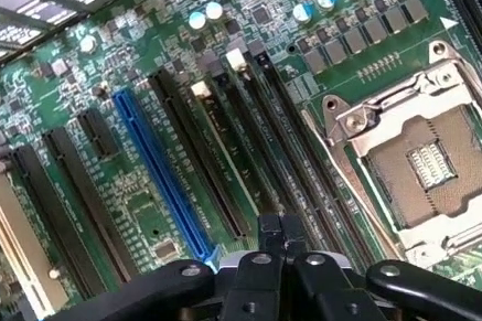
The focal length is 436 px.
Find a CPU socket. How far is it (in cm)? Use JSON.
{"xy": [433, 171], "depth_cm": 20.4}
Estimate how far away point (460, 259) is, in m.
0.20
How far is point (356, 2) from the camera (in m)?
0.21
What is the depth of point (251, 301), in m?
0.09
